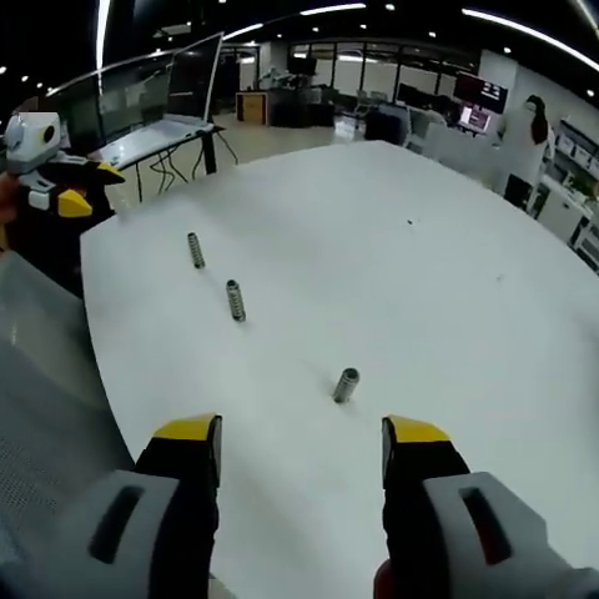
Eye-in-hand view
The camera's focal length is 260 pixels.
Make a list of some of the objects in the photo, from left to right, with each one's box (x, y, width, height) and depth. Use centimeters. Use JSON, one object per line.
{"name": "metal spring", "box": [187, 232, 18, 36], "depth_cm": 37.1}
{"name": "metal spring", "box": [226, 280, 20, 42], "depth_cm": 29.7}
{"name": "wooden cabinet", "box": [236, 92, 32, 33], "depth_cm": 406.6}
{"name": "metal spring", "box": [332, 368, 27, 35], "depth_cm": 21.1}
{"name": "computer monitor", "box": [397, 82, 39, 27], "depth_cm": 342.3}
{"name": "computer monitor", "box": [458, 106, 32, 26], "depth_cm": 198.7}

